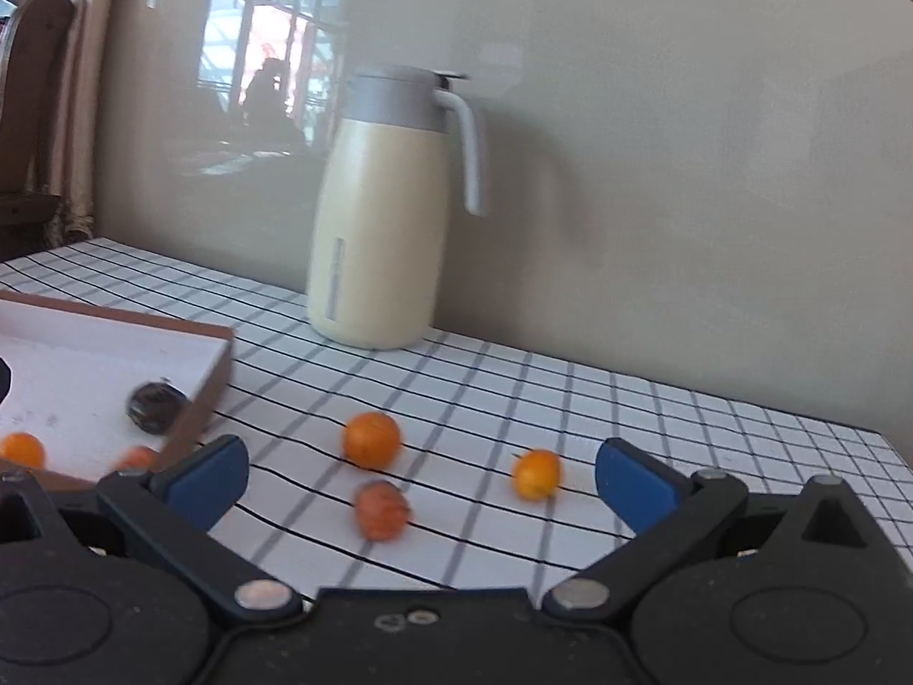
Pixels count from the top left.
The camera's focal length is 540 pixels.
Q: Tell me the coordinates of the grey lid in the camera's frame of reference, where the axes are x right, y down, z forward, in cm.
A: (-2.8, -19.7, 46.5)
